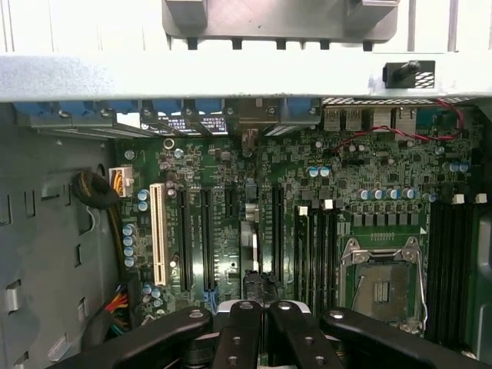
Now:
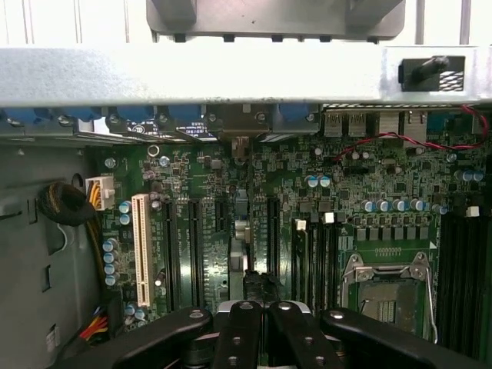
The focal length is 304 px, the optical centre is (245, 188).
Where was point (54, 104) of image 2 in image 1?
[113, 97]
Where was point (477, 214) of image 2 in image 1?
[462, 201]
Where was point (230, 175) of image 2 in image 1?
[238, 166]
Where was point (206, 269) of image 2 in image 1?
[216, 252]
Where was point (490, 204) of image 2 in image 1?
[474, 192]
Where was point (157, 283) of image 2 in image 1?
[172, 264]
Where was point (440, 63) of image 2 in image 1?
[413, 66]
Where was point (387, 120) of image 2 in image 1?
[380, 115]
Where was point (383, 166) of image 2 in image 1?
[378, 158]
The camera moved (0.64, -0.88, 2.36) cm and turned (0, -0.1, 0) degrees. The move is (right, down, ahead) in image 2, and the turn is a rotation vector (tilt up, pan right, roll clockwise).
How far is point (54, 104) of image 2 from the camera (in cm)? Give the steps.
Match in image 1: (113, 97)
Lens distortion: small
Without the rotation = (113, 97) rotated by (0, 0.1, 0) degrees = (114, 97)
Parallax in x = 114 − 54 = 60 px
Pixels from centre = 114 − 245 = -131 px
Depth = (focal length × move right − pixels from centre × move ahead) ÷ parallax = (304 × 0.64 − (-131) × 2.36) ÷ 60 = (194.56 − (-309.16)) ÷ 60 = 503.72 ÷ 60 = 8.4 cm
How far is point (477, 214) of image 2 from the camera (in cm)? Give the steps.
Match in image 1: (462, 201)
Lens distortion: small
Without the rotation = (462, 201) rotated by (0, 0.1, 0) degrees = (463, 201)
Parallax in x = 463 − 477 = -14 px
Pixels from centre = 463 − 245 = 218 px
Depth = (focal length × move right − pixels from centre × move ahead) ÷ parallax = (304 × 0.64 − 218 × 2.36) ÷ (-14) = (194.56 − 514.48) ÷ (-14) = -319.92 ÷ (-14) = 22.9 cm
